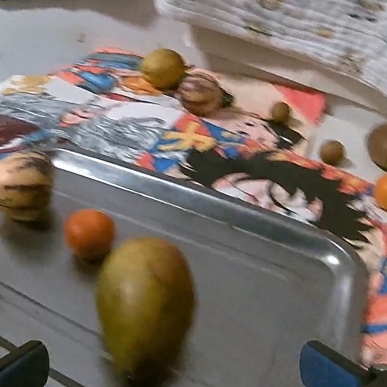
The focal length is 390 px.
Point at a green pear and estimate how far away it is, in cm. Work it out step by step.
Position in the image: (145, 301)
Endpoints: (99, 317), (195, 299)
Apparent size = sqrt((195 - 99)^2 + (317 - 299)^2) = 98 px
True size: about 4.8 cm
Distance = focal length * true size / apparent size = 390 * 4.8 / 98 = 19.1 cm
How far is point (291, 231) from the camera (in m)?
0.28
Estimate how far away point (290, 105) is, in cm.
47.3
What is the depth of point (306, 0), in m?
0.38
